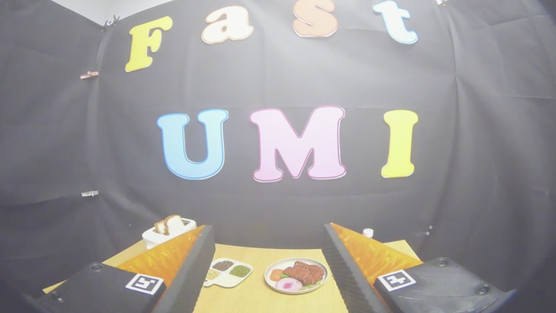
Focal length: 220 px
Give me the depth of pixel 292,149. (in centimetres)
83.6
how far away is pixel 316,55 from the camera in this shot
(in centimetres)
79.1
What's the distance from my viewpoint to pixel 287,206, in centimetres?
87.0
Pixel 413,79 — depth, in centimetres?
77.1
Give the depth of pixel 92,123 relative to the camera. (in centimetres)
87.1
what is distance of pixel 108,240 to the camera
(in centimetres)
89.4
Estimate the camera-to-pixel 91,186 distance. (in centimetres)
87.4
